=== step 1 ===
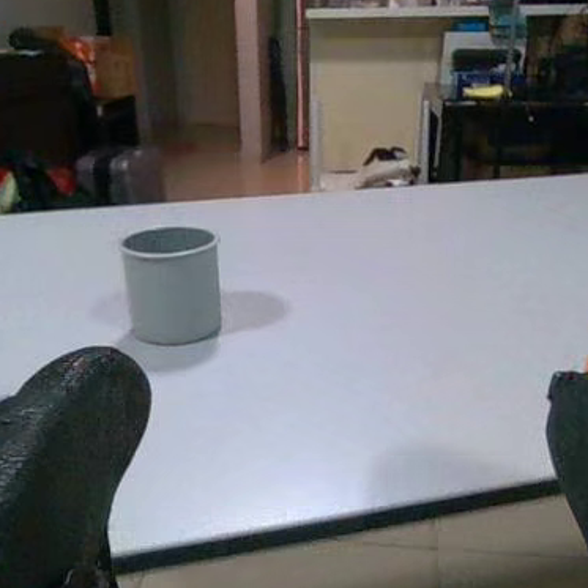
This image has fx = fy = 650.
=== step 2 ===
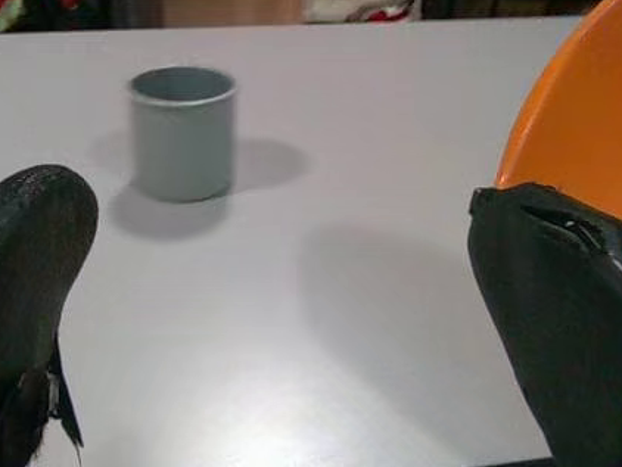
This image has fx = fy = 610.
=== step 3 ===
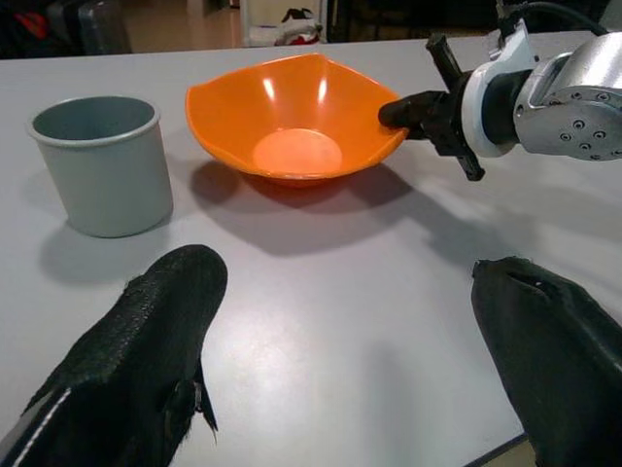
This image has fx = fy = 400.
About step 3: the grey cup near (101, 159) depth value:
25cm
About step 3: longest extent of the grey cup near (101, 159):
11cm
